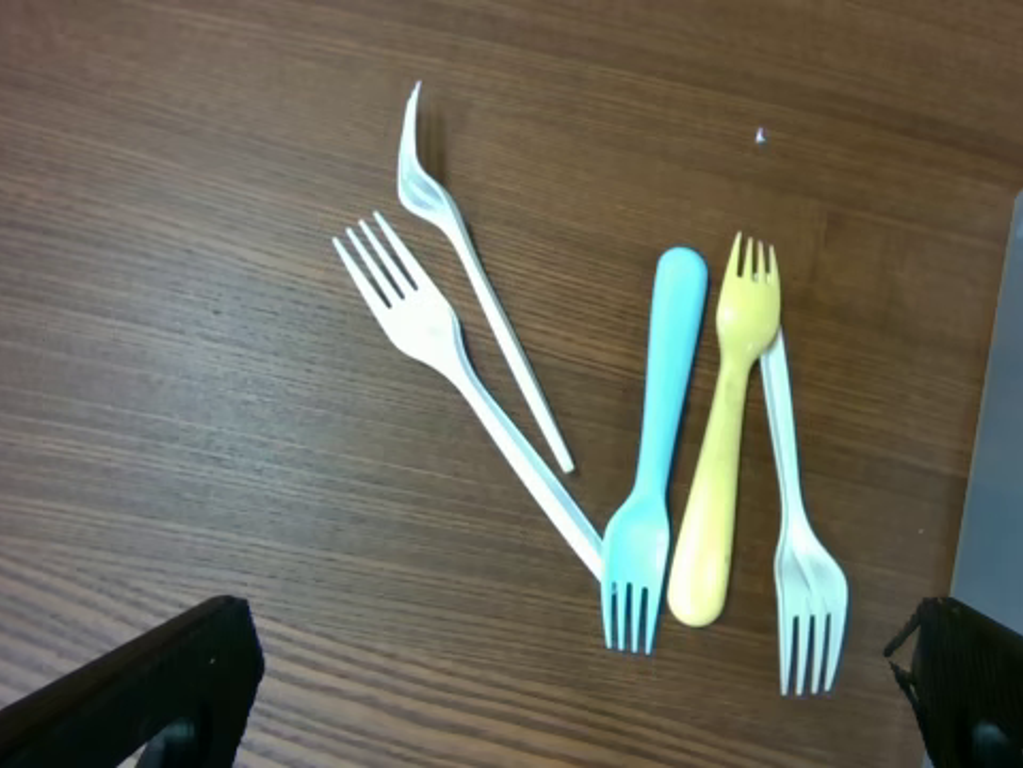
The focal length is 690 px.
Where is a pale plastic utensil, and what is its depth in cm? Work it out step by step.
Pixel: (638, 530)
Edges: (620, 650), (679, 249)
Size in the image = √((679 - 620)² + (650 - 249)²) = 405 px
Real size ≈ 15.9 cm
Distance = focal length × real size / size in the image = 690 × 15.9 / 405 = 27.1 cm
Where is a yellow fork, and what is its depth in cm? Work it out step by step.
Pixel: (747, 308)
Edges: (687, 624), (762, 243)
Size in the image = √((762 - 687)² + (624 - 243)²) = 388 px
Real size ≈ 15.9 cm
Distance = focal length × real size / size in the image = 690 × 15.9 / 388 = 28.3 cm
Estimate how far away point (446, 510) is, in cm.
26.0
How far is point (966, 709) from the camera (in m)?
0.08
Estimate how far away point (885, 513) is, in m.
0.28
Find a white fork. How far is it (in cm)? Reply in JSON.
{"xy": [813, 587], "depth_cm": 26.2}
